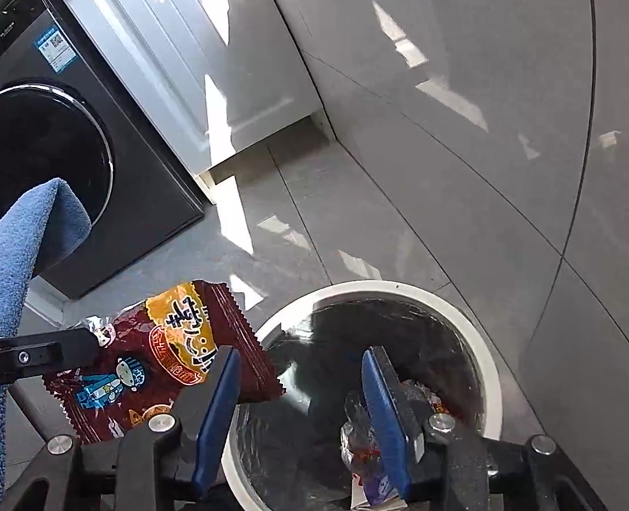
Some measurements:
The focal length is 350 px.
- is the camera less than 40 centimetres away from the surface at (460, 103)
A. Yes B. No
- A.
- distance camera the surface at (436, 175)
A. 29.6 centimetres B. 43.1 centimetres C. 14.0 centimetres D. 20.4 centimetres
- B.
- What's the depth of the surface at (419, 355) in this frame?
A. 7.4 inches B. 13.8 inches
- B.
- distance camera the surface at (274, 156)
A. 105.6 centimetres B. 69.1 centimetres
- A.
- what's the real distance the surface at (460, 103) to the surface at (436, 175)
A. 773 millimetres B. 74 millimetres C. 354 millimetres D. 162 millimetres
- D.
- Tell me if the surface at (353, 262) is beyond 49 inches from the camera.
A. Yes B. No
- B.
